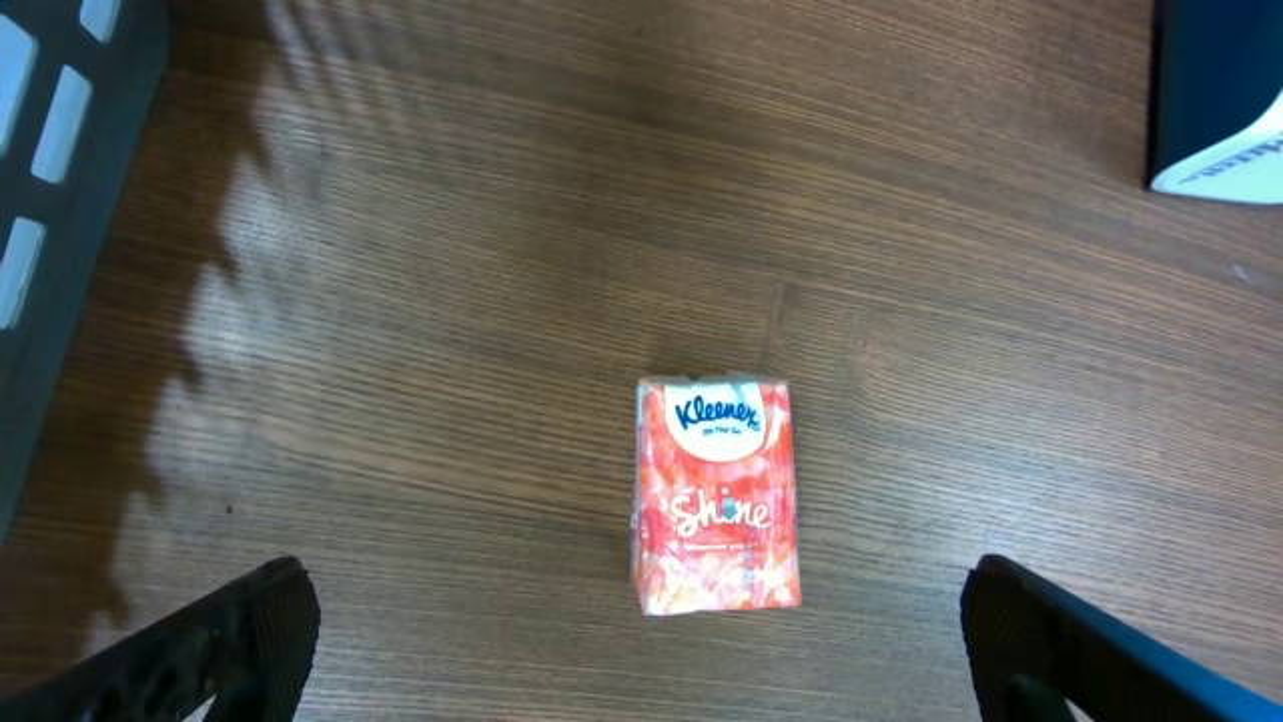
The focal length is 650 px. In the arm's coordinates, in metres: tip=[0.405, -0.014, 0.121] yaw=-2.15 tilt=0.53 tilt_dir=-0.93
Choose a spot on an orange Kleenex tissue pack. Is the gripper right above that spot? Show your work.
Orange Kleenex tissue pack: pixel (714, 498)
Going straight down, the gripper lands at: (562, 472)
Gap right in the image ≈ 0.046 m
Gap up in the image ≈ -0.005 m
Image right, in the arm's axes = (cos(yaw), sin(yaw)) = (cos(-2.15), sin(-2.15)) = (-0.547, -0.837)
Image up, in the arm's axes = (-sin(yaw), cos(yaw)) = (0.837, -0.547)
Move = gap right · image right + gap up · image up = 0.046 · (-0.547, -0.837) + (-0.005) · (0.837, -0.547) = (-0.029, -0.036) m
Goal = tip + move = (0.405, -0.014) + (-0.029, -0.036) = (0.376, -0.050) m
Length of the move = √((-0.029)² + (-0.036)²) = 0.046 m
Lined up (within 0.02 m)? 0.046 ≥ 0.02, so no
